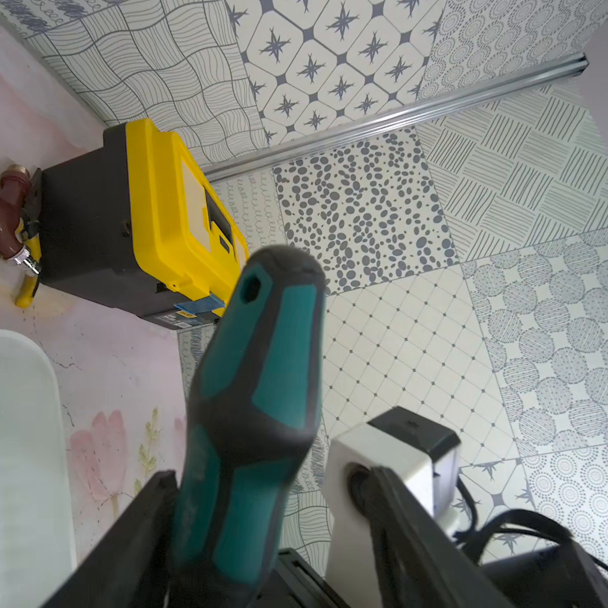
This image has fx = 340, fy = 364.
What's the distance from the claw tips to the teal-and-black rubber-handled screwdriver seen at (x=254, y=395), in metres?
Around 0.038 metres, I'd say.
